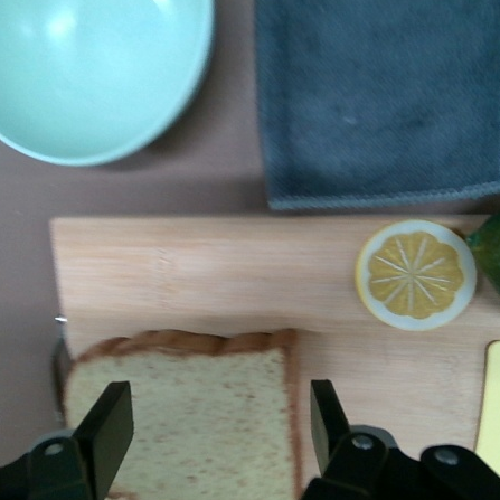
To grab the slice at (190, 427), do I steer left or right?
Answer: left
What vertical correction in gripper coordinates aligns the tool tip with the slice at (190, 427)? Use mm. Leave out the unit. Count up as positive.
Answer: -60
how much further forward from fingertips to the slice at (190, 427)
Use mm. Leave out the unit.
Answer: 81
